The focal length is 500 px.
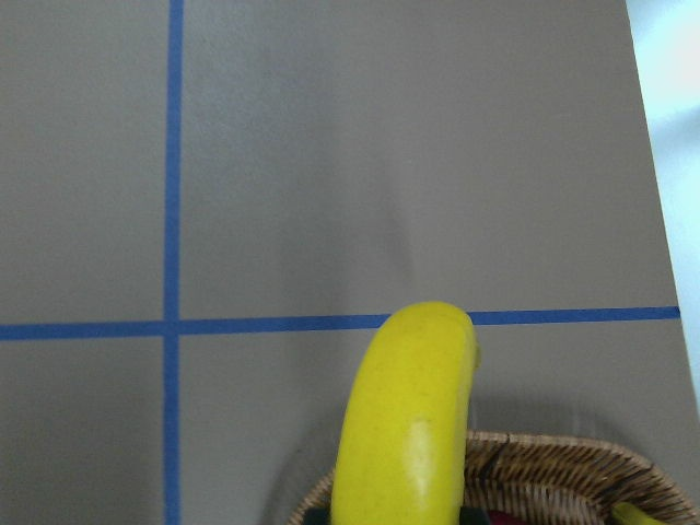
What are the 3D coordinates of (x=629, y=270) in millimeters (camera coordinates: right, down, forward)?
(231, 8, 417)

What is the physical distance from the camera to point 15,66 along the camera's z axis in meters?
0.350

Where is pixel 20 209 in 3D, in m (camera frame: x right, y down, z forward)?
(-0.219, -0.034, 0.334)

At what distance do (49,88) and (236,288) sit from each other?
19.2 cm

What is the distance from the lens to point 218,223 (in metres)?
0.358

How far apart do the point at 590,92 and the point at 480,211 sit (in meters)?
0.159

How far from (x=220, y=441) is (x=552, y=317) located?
0.263 metres

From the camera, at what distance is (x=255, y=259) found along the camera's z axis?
1.177 feet

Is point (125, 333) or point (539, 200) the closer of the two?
point (125, 333)

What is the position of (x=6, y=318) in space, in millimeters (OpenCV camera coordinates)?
(-220, 37, 321)

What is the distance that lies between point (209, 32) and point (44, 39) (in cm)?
11.5

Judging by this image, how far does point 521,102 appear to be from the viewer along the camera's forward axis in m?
0.427

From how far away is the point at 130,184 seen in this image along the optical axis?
1.153 feet

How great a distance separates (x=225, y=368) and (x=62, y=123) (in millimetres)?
205

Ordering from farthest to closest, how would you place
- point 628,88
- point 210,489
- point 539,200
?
point 628,88
point 539,200
point 210,489

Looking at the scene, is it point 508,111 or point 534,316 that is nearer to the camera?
point 534,316

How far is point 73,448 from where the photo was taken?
315 mm

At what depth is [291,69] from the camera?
391mm

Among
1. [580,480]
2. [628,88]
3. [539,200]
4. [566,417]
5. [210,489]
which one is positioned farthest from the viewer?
[628,88]

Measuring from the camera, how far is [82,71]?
0.359m

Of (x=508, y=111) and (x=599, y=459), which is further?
(x=508, y=111)

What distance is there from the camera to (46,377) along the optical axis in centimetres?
31.9

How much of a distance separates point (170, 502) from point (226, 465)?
0.040 metres
